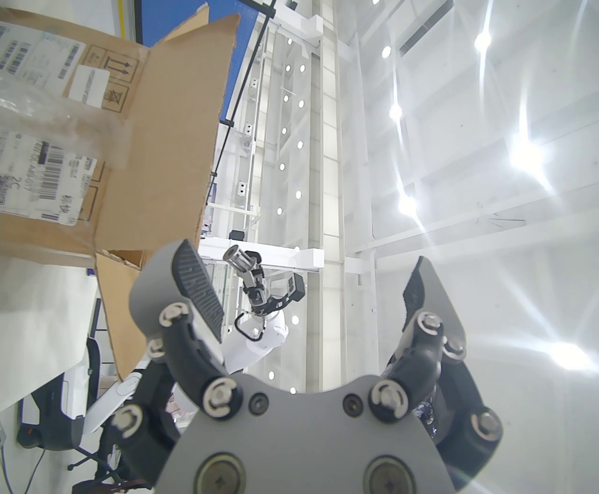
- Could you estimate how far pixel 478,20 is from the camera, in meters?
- Pixel 478,20 appears at a camera distance of 2.88 m.
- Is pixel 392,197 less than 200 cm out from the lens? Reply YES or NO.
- NO
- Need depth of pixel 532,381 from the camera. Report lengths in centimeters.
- The distance from the camera to pixel 532,381 is 231 cm.
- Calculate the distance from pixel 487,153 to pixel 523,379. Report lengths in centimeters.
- distance from pixel 487,153 to pixel 523,379 is roughly 291 cm
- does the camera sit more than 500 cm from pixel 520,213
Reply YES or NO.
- NO
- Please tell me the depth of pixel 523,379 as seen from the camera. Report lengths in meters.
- In camera coordinates, pixel 523,379 has a depth of 2.39 m.
